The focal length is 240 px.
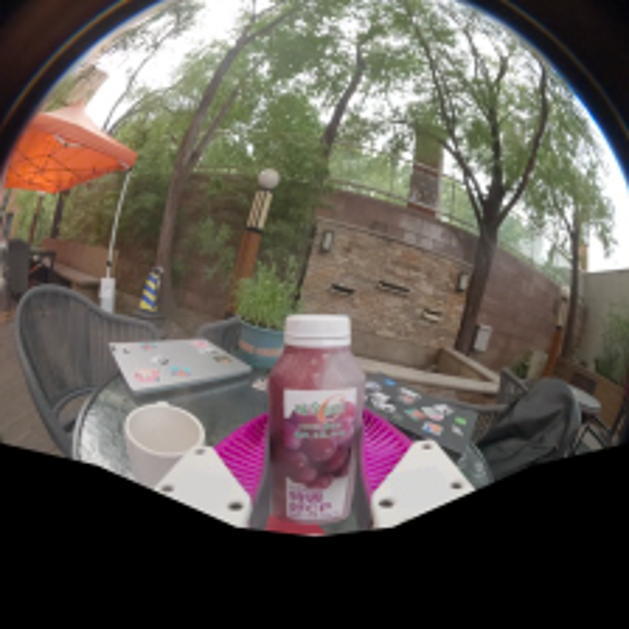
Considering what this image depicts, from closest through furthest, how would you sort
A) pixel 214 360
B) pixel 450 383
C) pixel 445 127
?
pixel 214 360 < pixel 450 383 < pixel 445 127

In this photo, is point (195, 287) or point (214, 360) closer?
point (214, 360)

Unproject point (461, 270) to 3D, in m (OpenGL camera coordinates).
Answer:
(2.274, 0.657, -3.301)

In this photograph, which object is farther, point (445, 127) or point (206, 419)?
point (445, 127)

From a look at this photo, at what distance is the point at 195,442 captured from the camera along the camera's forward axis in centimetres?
22.1

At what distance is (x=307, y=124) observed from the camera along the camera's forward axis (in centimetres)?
257.6

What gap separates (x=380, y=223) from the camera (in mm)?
3210

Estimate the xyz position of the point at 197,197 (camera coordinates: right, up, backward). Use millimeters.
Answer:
(-1568, 1530, -2724)

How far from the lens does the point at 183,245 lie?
2836 mm

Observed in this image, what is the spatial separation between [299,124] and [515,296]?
4447mm

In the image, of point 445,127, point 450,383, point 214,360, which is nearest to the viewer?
point 214,360

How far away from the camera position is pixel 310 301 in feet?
10.99

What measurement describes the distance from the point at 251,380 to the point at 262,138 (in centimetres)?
325.3

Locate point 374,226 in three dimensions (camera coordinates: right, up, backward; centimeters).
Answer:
(82.1, 121.7, -321.6)

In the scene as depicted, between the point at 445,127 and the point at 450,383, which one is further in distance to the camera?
the point at 445,127

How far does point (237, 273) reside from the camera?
2.49 meters

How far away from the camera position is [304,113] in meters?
2.55

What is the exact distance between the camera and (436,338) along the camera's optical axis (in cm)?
344.0

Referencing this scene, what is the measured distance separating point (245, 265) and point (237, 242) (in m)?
0.55

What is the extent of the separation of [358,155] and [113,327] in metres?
3.58

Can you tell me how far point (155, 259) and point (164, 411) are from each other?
3.32 m

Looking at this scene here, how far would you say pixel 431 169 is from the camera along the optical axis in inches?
120.49

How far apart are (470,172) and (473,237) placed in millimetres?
1080
